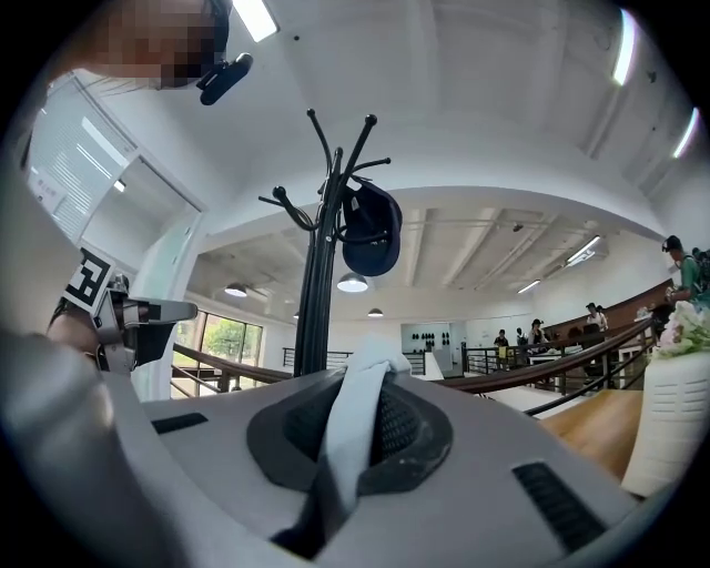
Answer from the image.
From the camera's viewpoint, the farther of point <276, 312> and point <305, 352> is point <276, 312>.
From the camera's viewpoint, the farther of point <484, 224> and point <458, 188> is point <484, 224>.
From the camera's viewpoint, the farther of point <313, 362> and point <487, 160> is point <487, 160>.
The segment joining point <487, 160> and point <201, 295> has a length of 563.5 cm.
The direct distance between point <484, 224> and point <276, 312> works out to 551.4 cm.
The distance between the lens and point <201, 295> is 330.0 cm.
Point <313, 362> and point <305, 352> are 1.9 cm apart.
